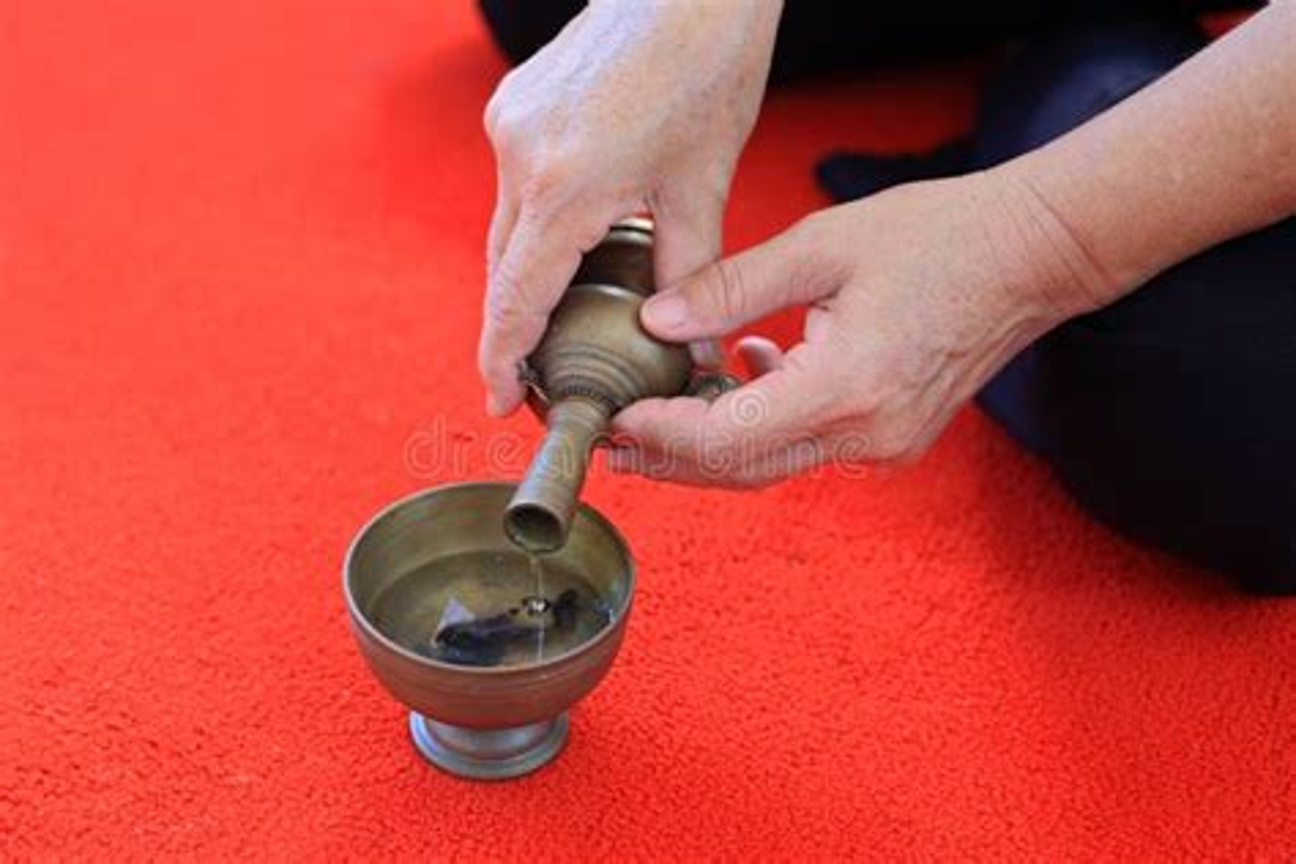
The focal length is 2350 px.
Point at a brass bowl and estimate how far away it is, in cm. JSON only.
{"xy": [482, 695], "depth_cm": 60.0}
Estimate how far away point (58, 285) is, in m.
0.849
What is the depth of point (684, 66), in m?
0.620
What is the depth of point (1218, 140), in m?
0.628
